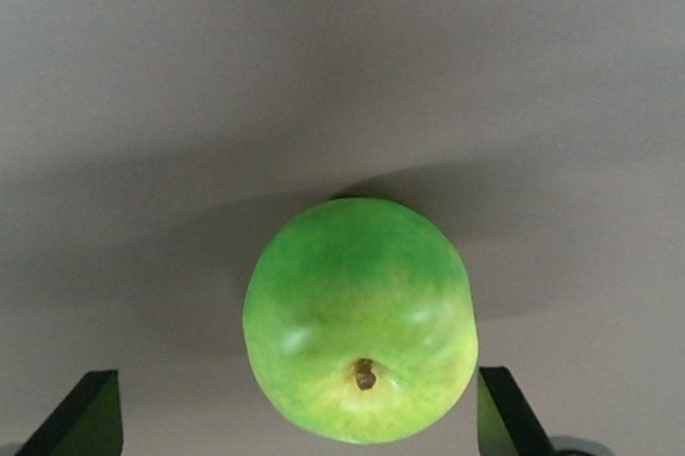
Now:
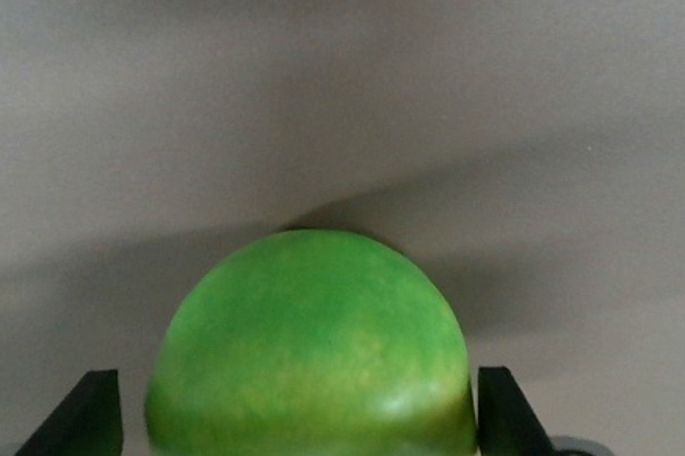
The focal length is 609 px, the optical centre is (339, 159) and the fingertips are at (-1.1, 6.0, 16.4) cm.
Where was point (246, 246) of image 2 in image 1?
[310, 210]
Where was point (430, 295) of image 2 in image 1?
[441, 241]
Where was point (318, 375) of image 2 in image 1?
[367, 294]
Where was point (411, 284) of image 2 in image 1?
[427, 234]
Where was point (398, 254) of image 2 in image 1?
[417, 214]
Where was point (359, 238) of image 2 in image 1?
[389, 203]
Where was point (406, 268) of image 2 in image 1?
[423, 223]
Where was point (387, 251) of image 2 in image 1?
[409, 212]
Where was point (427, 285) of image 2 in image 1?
[438, 235]
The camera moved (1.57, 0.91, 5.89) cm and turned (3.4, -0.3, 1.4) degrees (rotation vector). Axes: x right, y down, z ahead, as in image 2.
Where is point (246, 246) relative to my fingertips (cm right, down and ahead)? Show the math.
Same point in image 1: (310, 210)
Lens distortion: small
With the camera's turn undone = (310, 210) rotated by (-3.4, 0.3, -1.4) degrees = (315, 247)
Parallax in x = 315 - 246 = 69 px
Pixels from centre = 315 - 339 = -24 px
Depth = (focal length * move right - pixels from centre * move ahead) / parallax = (609 * 1.57 - (-24) * 5.89) / 69 = (956.13 - (-141.36)) / 69 = 1097.49 / 69 = 15.9 cm
Right of the camera = (x - centre x) * depth / focal length = (246 - 339) * 15.9 / 609 = -2.4 cm
Down from the camera = (y - centre y) * depth / focal length = (246 - 159) * 15.9 / 609 = 2.3 cm
From the fingertips = (right, down, depth) - fingertips = (-2.4, 2.3, 15.9) - (-1.1, 6.0, 16.4) = (-1.3, -3.7, -0.5) cm
If I closed now, would that point be between the fingertips? no
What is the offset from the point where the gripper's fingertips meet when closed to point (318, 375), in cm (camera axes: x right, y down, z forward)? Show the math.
Same point in image 1: (367, 294)
Lens distortion: small
With the camera's turn undone = (367, 294) rotated by (-3.4, 0.3, -1.4) degrees = (374, 332)
Parallax in x = 374 - 318 = 56 px
Pixels from centre = 374 - 339 = 35 px
Depth = (focal length * move right - pixels from centre * move ahead) / parallax = (609 * 1.57 - 35 * 5.89) / 56 = (956.13 - 206.15) / 56 = 749.98 / 56 = 13.4 cm
Right of the camera = (x - centre x) * depth / focal length = (318 - 339) * 13.4 / 609 = -0.5 cm
Down from the camera = (y - centre y) * depth / focal length = (375 - 159) * 13.4 / 609 = 4.8 cm
From the fingertips = (right, down, depth) - fingertips = (-0.5, 4.8, 13.4) - (-1.1, 6.0, 16.4) = (0.6, -1.2, -3.0) cm
If I closed now, would that point be between the fingertips? maybe
